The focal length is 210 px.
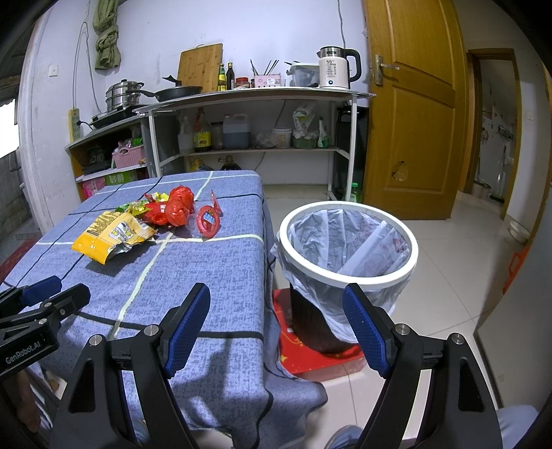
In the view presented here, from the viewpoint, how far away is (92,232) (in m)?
0.21

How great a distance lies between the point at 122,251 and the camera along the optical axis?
8.82 inches

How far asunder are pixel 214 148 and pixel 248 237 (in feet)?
3.65

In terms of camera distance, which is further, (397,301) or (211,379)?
(397,301)

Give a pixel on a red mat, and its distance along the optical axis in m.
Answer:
(310, 359), 0.401 m

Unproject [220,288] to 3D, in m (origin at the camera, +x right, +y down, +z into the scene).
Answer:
(-0.057, 0.059, 0.213)

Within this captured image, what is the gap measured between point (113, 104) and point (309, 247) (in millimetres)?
1350

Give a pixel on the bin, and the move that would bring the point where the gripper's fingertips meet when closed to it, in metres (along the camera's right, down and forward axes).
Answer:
(348, 242), offset (0.162, -0.014, 0.322)

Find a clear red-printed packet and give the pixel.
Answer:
(207, 221)

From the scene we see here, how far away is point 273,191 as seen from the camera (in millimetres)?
1490

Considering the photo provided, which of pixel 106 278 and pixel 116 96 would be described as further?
pixel 116 96

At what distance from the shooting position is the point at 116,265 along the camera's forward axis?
0.24 m

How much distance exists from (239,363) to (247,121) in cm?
123.2

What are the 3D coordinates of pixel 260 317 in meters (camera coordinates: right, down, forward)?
(-0.013, 0.078, 0.185)

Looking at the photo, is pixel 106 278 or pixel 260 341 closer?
pixel 260 341

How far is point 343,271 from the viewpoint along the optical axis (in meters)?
0.45

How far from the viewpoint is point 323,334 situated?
0.36 m

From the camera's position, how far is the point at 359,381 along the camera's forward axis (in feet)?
1.43

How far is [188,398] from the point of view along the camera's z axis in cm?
10.9

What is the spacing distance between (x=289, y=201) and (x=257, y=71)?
2.880 feet
